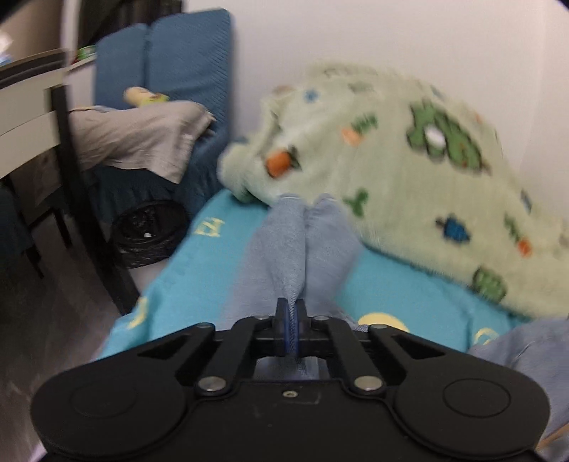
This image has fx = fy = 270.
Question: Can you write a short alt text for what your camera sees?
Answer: A black gripper holds up a grey-blue cloth over a bed with teal bedding and a patterned blanket.

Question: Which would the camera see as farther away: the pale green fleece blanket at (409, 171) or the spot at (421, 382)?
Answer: It would be the pale green fleece blanket at (409, 171).

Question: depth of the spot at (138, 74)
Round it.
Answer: Looks like 71 cm.

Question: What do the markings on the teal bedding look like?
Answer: It has scattered yellow shapes printed on it.

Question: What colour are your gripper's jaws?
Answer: They are black.

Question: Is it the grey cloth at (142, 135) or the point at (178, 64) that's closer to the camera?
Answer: The closer one is the grey cloth.

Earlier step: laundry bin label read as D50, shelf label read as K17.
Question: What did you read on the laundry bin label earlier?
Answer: D50

